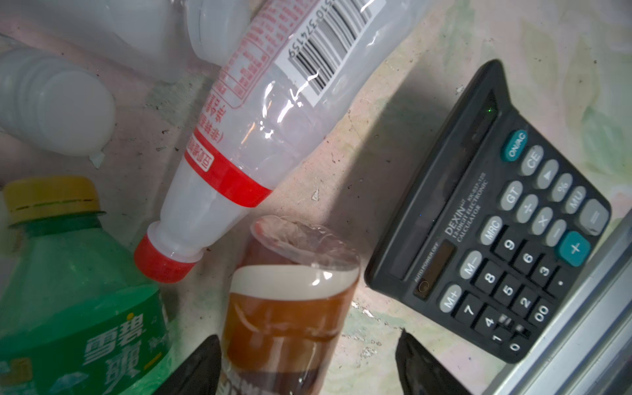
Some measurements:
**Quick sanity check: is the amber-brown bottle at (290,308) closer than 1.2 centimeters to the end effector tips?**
No.

